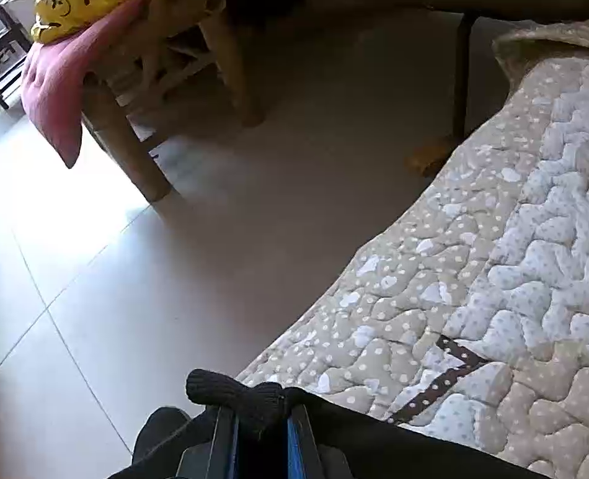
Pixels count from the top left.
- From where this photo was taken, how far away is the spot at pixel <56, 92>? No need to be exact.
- That's 46 cm.
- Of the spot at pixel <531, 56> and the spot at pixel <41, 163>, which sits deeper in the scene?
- Probably the spot at pixel <41, 163>.
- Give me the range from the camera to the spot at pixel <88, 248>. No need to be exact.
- 70 cm.
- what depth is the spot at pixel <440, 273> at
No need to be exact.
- Around 18 cm.
